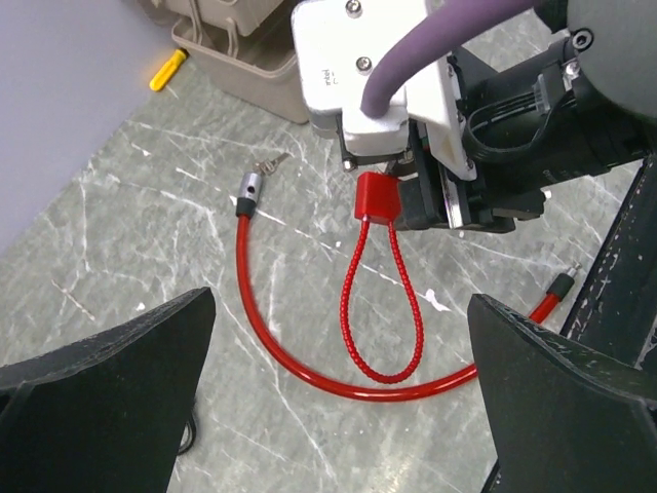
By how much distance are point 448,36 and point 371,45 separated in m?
0.060

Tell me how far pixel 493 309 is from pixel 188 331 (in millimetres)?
87

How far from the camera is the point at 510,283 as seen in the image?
44.9 cm

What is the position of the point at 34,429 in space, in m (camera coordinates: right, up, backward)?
(-0.045, -0.028, -0.070)

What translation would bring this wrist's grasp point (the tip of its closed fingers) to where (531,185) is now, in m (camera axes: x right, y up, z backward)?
(0.088, 0.046, -0.046)

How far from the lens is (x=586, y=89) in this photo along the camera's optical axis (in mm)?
156

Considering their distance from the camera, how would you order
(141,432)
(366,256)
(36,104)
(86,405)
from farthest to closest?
1. (36,104)
2. (366,256)
3. (141,432)
4. (86,405)

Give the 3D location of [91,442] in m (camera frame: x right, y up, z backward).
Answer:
(-0.044, -0.037, -0.085)

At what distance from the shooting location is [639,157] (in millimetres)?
169

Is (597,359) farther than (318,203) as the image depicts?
No

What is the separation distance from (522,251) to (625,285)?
4.04 inches

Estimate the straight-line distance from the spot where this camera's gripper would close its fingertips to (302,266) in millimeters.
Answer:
380

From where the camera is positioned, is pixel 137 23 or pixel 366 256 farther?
pixel 137 23

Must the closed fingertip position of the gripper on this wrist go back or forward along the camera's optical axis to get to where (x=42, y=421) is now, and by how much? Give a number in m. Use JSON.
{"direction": "back", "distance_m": 0.077}

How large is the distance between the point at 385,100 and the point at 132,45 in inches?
28.34

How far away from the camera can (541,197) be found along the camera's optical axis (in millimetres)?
226

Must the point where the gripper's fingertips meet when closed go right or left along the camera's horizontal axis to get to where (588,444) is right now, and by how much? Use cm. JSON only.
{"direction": "right", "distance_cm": 3.8}

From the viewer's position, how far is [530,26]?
59.6 centimetres

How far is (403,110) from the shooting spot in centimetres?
13.3

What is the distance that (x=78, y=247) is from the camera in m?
0.641

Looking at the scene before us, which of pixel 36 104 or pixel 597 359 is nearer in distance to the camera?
pixel 597 359

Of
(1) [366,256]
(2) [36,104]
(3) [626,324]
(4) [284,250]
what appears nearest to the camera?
(3) [626,324]

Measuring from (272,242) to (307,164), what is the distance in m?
0.119

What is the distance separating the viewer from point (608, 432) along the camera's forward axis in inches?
2.49

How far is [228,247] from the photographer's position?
57.0cm

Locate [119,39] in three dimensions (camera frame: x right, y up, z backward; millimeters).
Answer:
(-313, 312, -686)

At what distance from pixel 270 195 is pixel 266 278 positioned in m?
0.118
